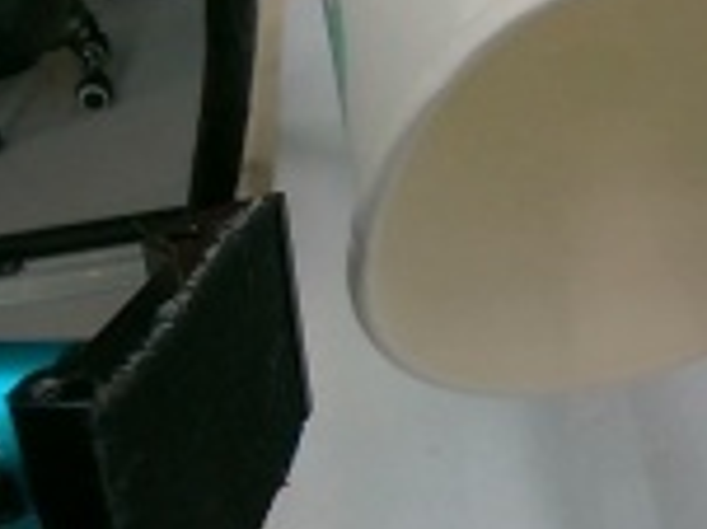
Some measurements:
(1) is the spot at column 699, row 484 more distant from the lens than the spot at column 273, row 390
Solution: yes
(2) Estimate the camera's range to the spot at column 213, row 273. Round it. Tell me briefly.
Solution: The camera is 0.10 meters from the spot at column 213, row 273.
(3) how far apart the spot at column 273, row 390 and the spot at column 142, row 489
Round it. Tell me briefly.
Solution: About 0.03 meters apart.
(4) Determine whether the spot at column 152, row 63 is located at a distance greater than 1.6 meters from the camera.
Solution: yes
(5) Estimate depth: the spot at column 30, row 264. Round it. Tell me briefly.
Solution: Estimated at 1.71 meters.
